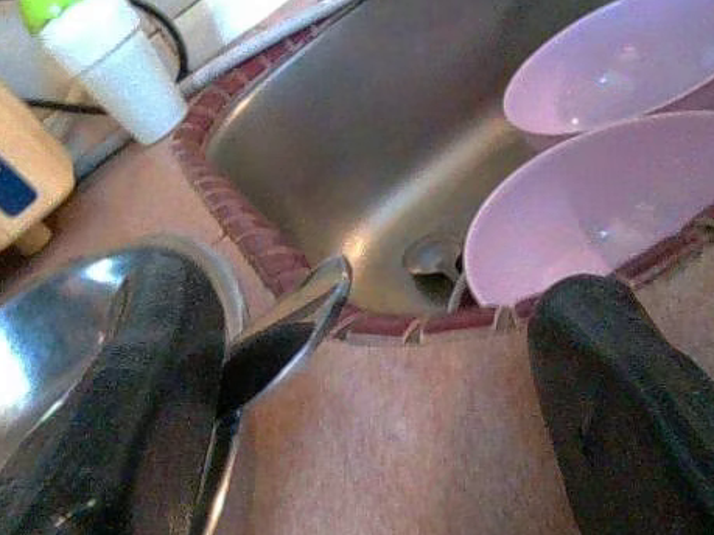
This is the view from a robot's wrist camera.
distance camera the surface at 136,257
A. 314 millimetres B. 65 millimetres C. 185 millimetres D. 110 millimetres
C
What is the distance between the camera and the surface at 644,336?
A. 149 millimetres B. 78 millimetres
B
I'd like to know which is nearer the camera: the surface at 506,395 or the surface at 349,151.
A. the surface at 349,151 B. the surface at 506,395
B
